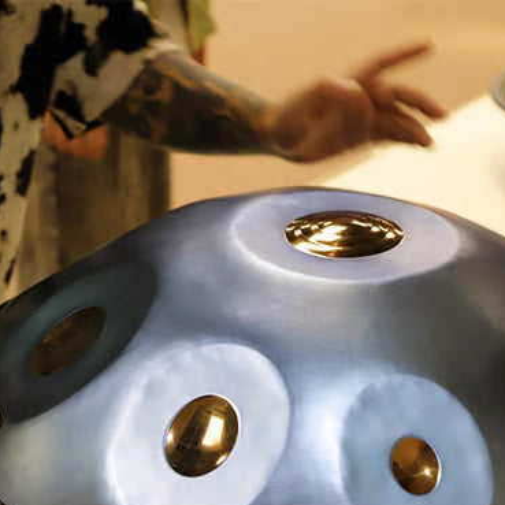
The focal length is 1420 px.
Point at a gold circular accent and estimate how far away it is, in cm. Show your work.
Pixel: (342, 234)
Edges: (283, 231), (404, 234)
Size in the image = √((404 − 283)² + (234 − 231)²) = 121 px
Physical size ≈ 9.1 cm
Depth = focal length × physical size ÷ size in the image = 1420 × 9.1 ÷ 121 = 106.8 cm
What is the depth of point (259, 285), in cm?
102.8
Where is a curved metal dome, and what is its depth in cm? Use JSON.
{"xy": [315, 413], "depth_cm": 97.1}
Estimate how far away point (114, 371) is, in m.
1.015
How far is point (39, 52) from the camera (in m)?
1.396
